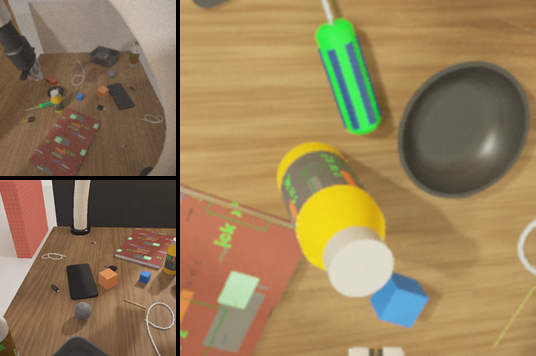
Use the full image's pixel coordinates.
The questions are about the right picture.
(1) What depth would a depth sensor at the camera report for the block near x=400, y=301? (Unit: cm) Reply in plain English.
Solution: The camera is 38.3 cm from the block near x=400, y=301.
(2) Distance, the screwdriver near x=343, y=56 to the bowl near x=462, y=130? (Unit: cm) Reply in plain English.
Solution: My estimate is 9.9 cm.
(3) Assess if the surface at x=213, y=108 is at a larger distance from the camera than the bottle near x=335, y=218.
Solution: yes
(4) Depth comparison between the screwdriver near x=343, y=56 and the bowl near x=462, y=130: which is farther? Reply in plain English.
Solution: The bowl lies farther out.
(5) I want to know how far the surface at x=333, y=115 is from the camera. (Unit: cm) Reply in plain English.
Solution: 34.9 cm.
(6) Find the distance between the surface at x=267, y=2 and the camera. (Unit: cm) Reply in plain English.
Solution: 31.5 cm.
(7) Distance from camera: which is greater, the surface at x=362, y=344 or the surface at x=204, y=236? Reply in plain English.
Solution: I'd go with the surface at x=362, y=344.
